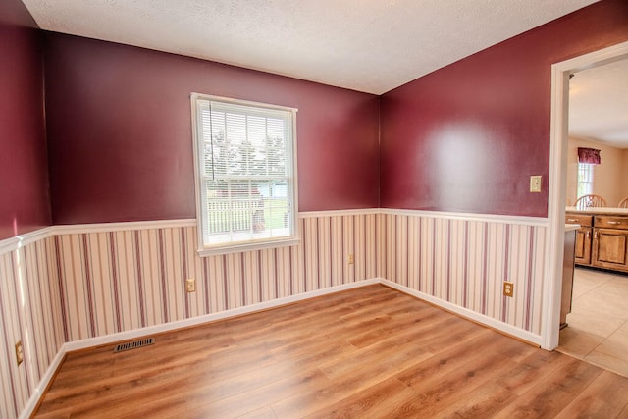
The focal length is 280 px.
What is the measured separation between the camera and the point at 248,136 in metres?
2.69

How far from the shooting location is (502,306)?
2.37m

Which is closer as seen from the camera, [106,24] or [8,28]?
[8,28]

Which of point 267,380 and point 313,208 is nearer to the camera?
point 267,380

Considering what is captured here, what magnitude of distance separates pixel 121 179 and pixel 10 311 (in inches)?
43.5

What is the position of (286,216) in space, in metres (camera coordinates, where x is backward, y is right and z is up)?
(-2.95, -0.29, -0.07)

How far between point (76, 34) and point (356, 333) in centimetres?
312

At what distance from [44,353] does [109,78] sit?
6.39 ft

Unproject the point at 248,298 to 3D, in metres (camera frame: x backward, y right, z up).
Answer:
(-2.78, -0.64, -0.87)

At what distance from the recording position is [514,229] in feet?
7.43

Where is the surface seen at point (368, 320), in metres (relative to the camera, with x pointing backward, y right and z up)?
(-2.57, 0.49, -1.00)

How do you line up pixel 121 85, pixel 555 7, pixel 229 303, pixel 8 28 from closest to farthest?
pixel 8 28 < pixel 555 7 < pixel 121 85 < pixel 229 303

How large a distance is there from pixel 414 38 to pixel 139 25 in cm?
200

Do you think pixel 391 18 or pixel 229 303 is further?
pixel 229 303

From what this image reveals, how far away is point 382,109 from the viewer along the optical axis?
3.47m

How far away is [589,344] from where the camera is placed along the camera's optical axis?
6.99 ft

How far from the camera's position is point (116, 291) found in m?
2.26

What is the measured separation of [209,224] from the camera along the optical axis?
8.40ft

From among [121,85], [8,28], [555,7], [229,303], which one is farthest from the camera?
[229,303]

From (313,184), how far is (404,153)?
1.10 m

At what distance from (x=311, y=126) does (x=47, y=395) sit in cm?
285

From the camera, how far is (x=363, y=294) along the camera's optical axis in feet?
10.5

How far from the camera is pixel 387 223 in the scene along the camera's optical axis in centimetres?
350
